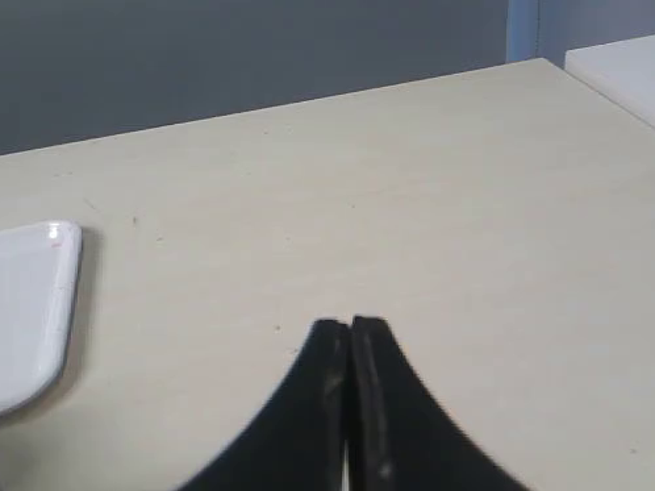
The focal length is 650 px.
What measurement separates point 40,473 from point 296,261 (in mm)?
195

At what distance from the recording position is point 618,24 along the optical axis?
978 millimetres

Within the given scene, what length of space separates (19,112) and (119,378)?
583 millimetres

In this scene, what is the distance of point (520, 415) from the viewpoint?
331 mm

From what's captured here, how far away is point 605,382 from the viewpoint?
0.340m

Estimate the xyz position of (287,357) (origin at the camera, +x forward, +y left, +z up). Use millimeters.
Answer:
(384, 23, -64)

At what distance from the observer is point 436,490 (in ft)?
0.224

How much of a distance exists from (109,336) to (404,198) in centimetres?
23.3

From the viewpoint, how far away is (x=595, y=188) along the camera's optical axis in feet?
1.587

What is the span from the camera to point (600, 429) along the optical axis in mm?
318

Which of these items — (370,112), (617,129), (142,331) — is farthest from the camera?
(370,112)

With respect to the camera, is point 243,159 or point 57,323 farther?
point 243,159

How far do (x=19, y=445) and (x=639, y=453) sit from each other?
1.015 feet

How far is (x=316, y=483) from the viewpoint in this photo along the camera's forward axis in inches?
2.75

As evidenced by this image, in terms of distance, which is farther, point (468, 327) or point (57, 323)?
point (57, 323)

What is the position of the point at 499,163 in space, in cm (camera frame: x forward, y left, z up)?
(53.0, -14.3, 6.8)

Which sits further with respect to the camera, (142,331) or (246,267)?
(246,267)

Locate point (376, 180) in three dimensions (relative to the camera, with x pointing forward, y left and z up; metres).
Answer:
(0.533, -0.041, 0.053)

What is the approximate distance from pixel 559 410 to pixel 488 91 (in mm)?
406

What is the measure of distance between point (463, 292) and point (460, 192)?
0.119 meters

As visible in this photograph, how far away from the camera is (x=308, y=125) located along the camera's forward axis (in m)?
0.636

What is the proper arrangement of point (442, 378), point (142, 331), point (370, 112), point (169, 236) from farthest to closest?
point (370, 112) > point (169, 236) > point (142, 331) > point (442, 378)

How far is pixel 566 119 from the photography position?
580mm
